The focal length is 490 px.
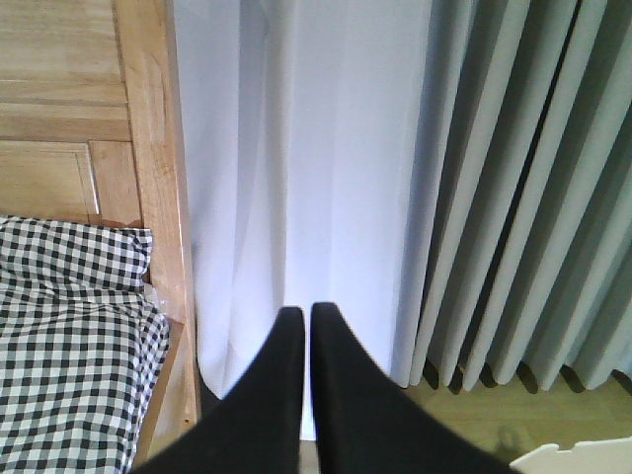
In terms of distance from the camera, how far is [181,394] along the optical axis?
910mm

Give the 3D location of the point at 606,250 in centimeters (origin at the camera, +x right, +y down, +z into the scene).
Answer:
(66.8, 7.3, 109.3)

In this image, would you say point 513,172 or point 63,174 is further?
point 513,172

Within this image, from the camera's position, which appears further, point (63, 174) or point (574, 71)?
point (574, 71)

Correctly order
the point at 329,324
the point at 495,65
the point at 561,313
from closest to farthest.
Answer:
the point at 329,324
the point at 495,65
the point at 561,313

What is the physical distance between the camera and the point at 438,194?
1033mm

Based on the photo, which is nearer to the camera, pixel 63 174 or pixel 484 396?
pixel 63 174

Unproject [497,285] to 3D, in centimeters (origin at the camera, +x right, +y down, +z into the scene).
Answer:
(43.8, 15.7, 112.2)

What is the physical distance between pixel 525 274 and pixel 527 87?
1.514ft

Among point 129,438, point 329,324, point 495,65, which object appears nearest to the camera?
point 329,324

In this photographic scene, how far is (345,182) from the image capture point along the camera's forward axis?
0.89 m

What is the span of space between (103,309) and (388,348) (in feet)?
1.90

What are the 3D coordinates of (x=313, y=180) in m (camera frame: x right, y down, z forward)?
(0.015, -0.065, 0.861)

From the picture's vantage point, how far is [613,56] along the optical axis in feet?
2.97

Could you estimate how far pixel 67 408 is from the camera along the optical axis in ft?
1.91

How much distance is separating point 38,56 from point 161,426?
55.9 centimetres

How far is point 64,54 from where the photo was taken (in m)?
0.68

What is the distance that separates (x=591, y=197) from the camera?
3.452 ft

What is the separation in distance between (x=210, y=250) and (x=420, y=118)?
46.8 centimetres

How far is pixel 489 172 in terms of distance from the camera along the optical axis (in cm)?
103.9

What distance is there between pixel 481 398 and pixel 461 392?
0.166ft

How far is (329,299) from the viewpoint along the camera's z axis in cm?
97.7

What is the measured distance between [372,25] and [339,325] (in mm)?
761
